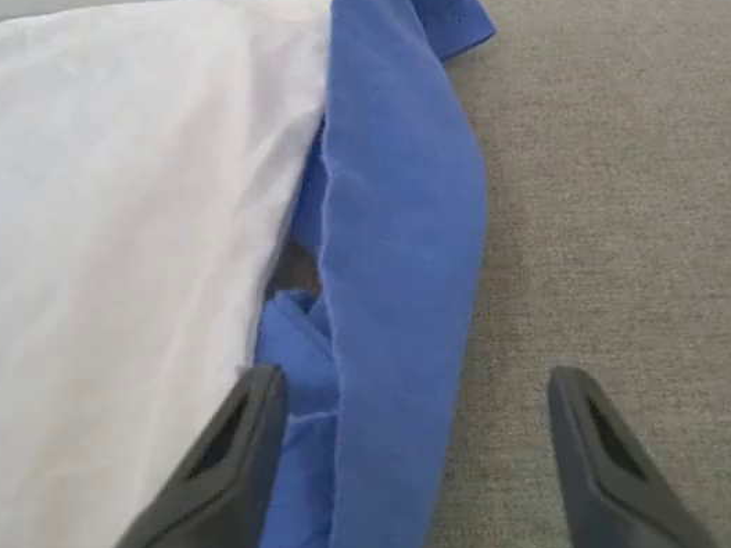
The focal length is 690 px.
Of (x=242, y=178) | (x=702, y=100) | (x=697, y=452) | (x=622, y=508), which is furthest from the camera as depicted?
(x=702, y=100)

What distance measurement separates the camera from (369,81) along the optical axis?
165mm

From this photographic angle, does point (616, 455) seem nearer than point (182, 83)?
Yes

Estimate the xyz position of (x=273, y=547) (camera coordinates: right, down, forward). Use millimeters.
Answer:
(-15, 45, 113)

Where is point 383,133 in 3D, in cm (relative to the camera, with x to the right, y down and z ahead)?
(0.4, -3.2, 15.7)

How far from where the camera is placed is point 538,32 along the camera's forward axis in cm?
28.2

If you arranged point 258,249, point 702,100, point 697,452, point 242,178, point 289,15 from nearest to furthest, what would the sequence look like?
point 697,452 → point 258,249 → point 242,178 → point 702,100 → point 289,15

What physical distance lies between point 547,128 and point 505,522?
0.139 meters

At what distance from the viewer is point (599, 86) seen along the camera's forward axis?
9.57 inches

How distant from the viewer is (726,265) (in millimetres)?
175

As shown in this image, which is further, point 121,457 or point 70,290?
point 70,290

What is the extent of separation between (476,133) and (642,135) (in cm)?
5.5

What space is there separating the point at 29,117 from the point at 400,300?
18.3 centimetres

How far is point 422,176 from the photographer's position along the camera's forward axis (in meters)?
0.155

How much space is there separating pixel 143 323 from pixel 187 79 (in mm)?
121

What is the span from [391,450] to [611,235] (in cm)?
10.3

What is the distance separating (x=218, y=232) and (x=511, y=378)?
83mm

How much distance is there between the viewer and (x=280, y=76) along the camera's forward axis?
228mm

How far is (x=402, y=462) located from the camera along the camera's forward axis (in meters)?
0.117

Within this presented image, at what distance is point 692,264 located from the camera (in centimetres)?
17.6

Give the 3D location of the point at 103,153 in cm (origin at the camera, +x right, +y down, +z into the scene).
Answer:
(-8.3, -3.8, 22.5)

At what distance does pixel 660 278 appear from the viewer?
0.568 feet

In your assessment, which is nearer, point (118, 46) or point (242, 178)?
point (242, 178)
